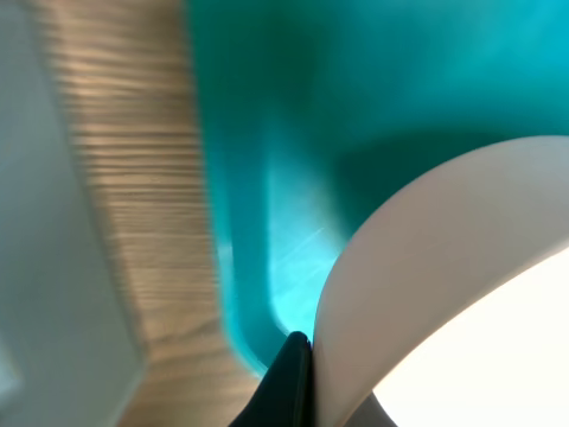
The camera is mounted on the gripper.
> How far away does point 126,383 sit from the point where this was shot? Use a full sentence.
Looking through the camera, point 126,383 is about 17.1 centimetres away.
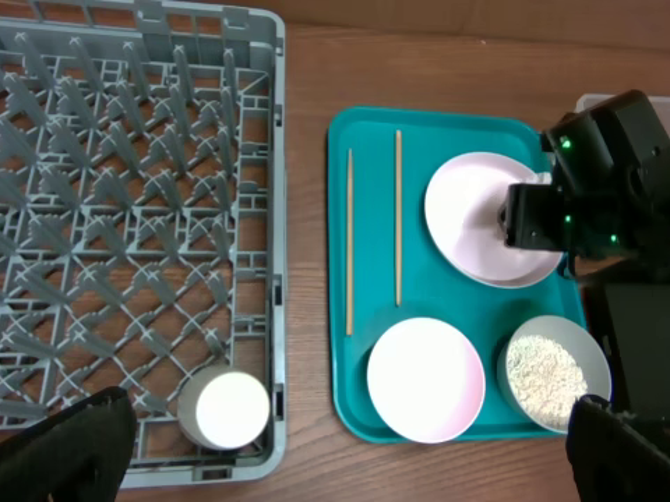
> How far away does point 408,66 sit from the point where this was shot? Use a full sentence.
Looking through the camera, point 408,66 is about 65.3 centimetres away.
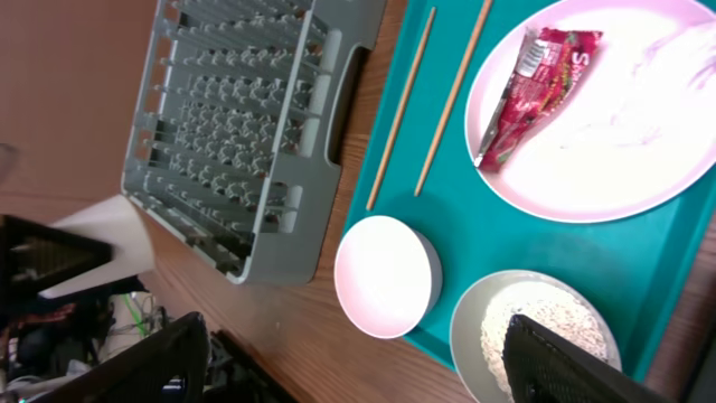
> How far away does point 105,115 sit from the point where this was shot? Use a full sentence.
Looking through the camera, point 105,115 is about 77.0 centimetres away.
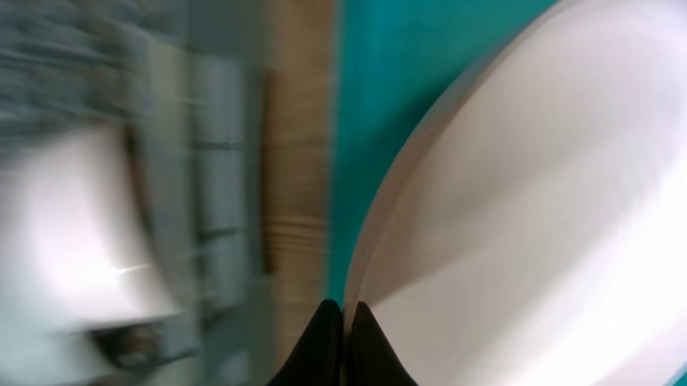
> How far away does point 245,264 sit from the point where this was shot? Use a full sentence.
Looking through the camera, point 245,264 is about 23.4 centimetres away.
